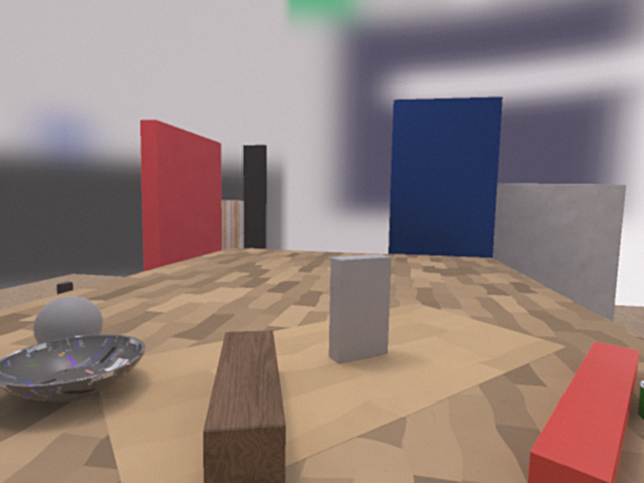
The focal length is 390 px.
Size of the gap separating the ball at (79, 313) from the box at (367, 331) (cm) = 22.5
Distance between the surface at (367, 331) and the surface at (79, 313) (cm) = 27.3
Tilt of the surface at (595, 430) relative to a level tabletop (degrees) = 0
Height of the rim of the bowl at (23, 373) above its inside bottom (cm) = 2.0
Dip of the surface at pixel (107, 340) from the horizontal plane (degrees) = 57
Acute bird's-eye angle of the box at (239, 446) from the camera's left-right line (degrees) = 80
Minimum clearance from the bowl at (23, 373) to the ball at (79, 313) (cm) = 0.8
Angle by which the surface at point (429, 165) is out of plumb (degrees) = 0
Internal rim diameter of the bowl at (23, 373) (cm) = 9.8
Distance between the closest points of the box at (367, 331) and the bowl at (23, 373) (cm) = 16.4
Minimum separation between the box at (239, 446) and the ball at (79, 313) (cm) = 13.7
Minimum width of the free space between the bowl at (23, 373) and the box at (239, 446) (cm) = 6.4
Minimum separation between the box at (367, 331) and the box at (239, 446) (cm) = 5.9
